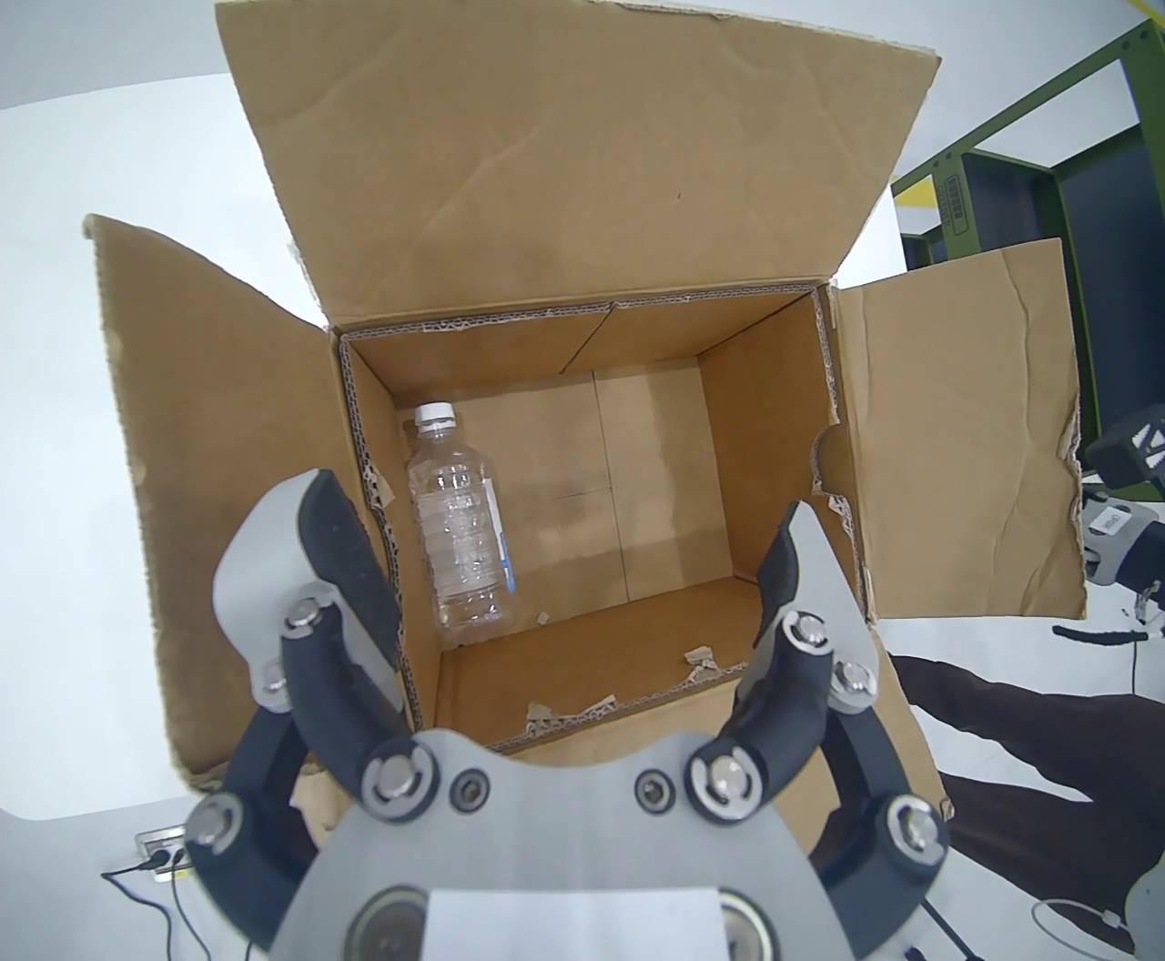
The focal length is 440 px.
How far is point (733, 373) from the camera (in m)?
0.381
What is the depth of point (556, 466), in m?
0.396
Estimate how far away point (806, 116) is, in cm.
18.7
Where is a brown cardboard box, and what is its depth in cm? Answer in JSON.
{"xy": [572, 221], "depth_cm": 20.0}
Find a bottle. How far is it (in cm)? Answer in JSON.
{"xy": [450, 485], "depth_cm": 32.5}
